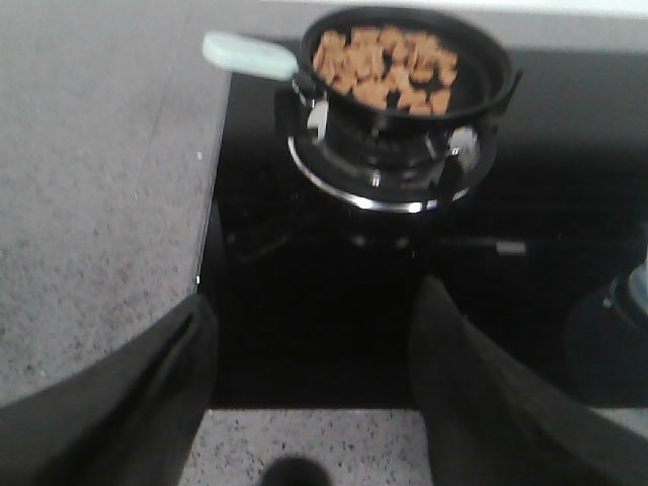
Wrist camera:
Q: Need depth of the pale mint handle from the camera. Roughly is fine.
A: 0.31 metres
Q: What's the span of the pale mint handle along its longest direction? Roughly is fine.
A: 0.06 metres
